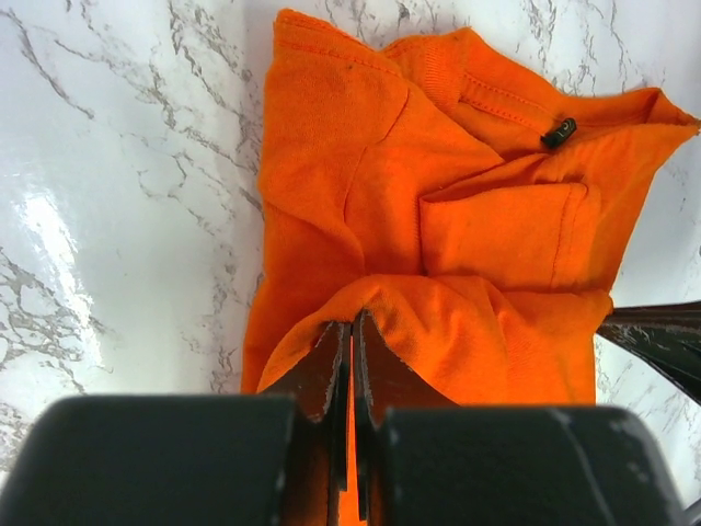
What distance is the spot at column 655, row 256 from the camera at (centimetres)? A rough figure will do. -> About 29 centimetres.
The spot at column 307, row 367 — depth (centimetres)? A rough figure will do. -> About 9 centimetres.
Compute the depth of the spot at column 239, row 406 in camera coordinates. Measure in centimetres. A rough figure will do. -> About 3 centimetres.
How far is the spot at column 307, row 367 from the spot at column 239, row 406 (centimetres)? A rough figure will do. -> About 6 centimetres.
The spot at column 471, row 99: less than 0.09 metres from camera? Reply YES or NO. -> NO.
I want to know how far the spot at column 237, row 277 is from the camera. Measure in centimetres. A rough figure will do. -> About 17 centimetres.
